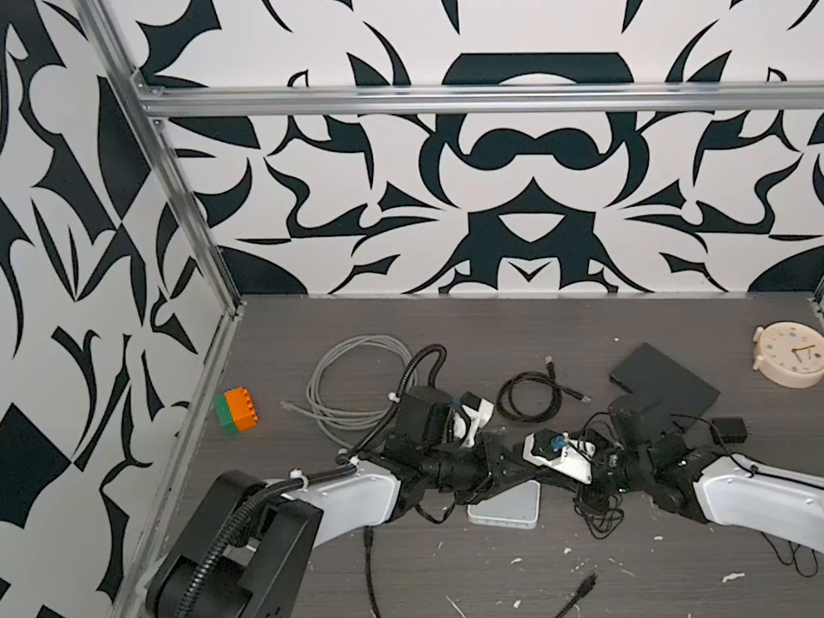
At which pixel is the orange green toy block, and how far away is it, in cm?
(235, 409), 105.2 cm
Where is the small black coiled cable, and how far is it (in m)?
(534, 396), 1.096 m
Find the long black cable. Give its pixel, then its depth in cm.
(369, 530), 92.3 cm
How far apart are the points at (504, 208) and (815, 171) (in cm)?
54.2
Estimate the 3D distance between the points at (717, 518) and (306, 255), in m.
0.905
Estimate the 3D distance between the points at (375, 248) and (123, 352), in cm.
46.0
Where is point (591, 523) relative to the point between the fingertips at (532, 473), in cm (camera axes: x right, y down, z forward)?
9.1, 8.4, 4.7
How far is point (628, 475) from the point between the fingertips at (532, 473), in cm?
16.4
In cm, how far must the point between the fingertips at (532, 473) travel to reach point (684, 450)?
23.1
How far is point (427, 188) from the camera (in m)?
1.106
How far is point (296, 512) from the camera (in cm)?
49.3
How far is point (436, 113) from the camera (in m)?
0.997
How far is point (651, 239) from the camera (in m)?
1.191
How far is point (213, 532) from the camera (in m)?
0.441
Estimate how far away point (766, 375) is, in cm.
111.7
